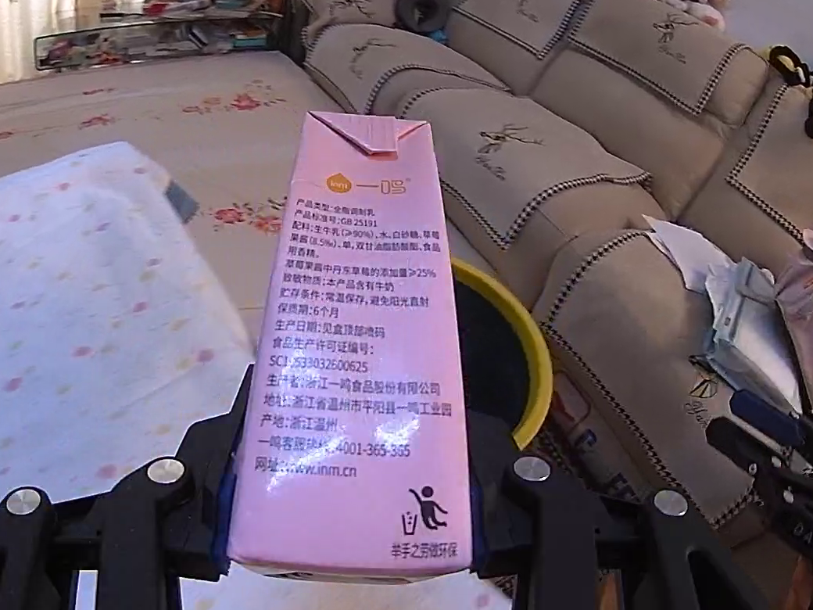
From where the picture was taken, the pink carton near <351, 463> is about 3 in away.
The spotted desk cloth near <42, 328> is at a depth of 10 in.
